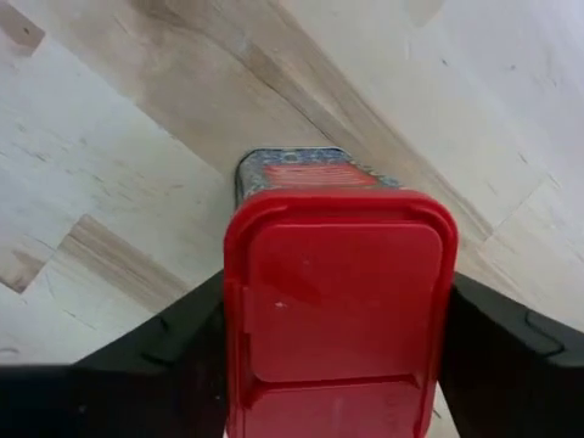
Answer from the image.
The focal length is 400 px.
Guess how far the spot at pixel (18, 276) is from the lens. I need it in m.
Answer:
0.153 m
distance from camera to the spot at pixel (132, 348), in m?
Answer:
0.063 m
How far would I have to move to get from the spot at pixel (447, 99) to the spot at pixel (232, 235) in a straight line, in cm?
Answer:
11.4 cm
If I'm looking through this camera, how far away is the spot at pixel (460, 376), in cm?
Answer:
8.1 cm
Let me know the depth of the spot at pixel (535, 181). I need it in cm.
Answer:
16.2 cm
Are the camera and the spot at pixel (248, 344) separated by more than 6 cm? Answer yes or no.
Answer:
yes
